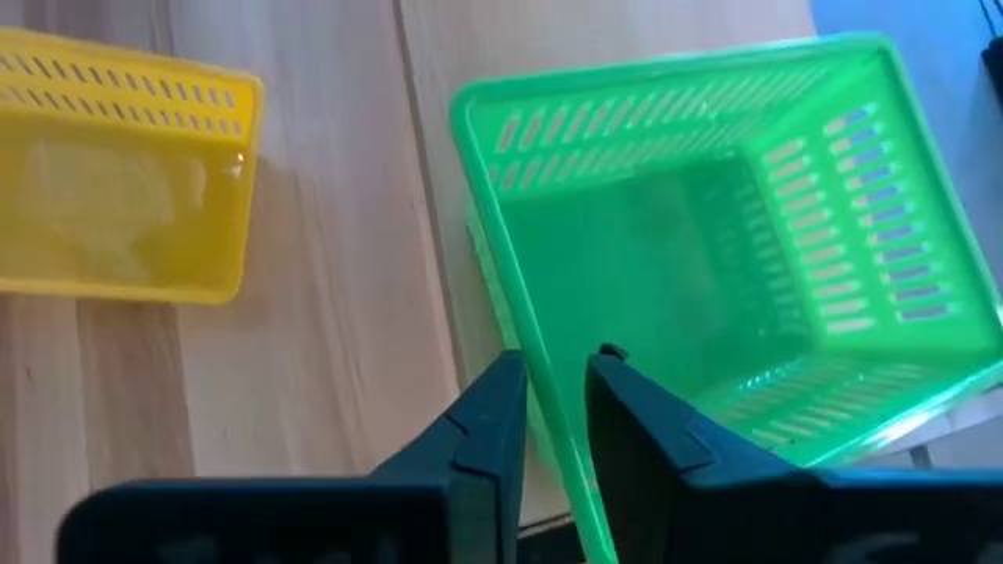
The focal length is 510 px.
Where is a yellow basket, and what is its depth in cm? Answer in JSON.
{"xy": [118, 174], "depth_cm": 27.1}
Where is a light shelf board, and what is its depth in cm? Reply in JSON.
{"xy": [441, 315], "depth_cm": 31.1}
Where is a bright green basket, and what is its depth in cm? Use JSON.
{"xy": [737, 253], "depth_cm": 34.4}
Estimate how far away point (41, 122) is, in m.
0.264
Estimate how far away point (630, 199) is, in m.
0.330
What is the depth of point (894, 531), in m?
0.036
